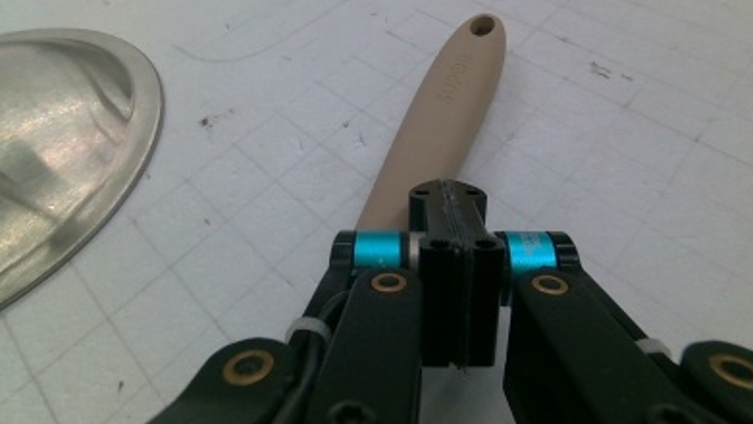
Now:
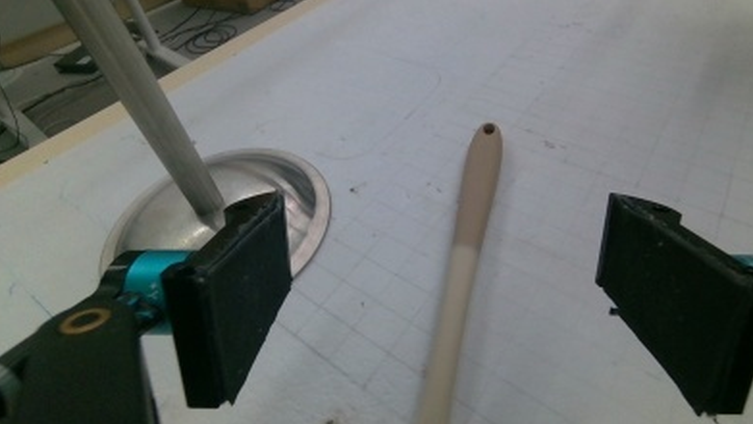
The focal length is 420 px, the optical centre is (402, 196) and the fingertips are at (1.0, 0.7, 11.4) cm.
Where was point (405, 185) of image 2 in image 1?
[302, 123]
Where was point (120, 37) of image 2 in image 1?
out of view
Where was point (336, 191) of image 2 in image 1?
[174, 122]
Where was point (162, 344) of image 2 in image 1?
out of view
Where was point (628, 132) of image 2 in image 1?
out of view
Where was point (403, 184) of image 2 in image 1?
[300, 119]
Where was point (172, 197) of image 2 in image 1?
out of view
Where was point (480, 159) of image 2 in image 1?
[452, 80]
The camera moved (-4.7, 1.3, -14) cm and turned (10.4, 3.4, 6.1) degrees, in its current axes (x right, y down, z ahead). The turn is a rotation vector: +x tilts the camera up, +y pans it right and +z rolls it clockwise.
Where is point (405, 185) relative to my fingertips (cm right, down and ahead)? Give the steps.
Same point in image 1: (302, 123)
Lens distortion: small
Without the rotation = (302, 123) rotated by (-10.4, -3.4, -6.1) degrees = (273, 212)
Parallax in x = 273 - 405 = -132 px
Pixels from centre = 273 - 402 = -129 px
Depth = (focal length * move right - pixels from centre * move ahead) / parallax = (420 * (-4.7) - (-129) * (-14)) / (-132) = (-1974 - 1806) / (-132) = -3780 / (-132) = 28.6 cm
Right of the camera = (x - centre x) * depth / focal length = (405 - 402) * 28.6 / 420 = 0.2 cm
Down from the camera = (y - centre y) * depth / focal length = (185 - 196) * 28.6 / 420 = -0.7 cm
Offset = (right, down, depth) - fingertips = (0.2, -0.7, 28.6) - (1.0, 0.7, 11.4) = (-0.8, -1.4, 17.2) cm
Would closing now pinch that exact spot? no
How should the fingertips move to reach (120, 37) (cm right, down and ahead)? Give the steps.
Same point in image 1: out of view, so can't triangulate
Depth ~ 18.0 cm
Right of the camera ~ -12.3 cm
Down from the camera ~ -6.9 cm
Offset = (right, down, depth) - fingertips = (-12.3, -6.9, 18.0) - (1.0, 0.7, 11.4) = (-13.3, -7.6, 6.6) cm
Would closing now pinch that exact spot? no
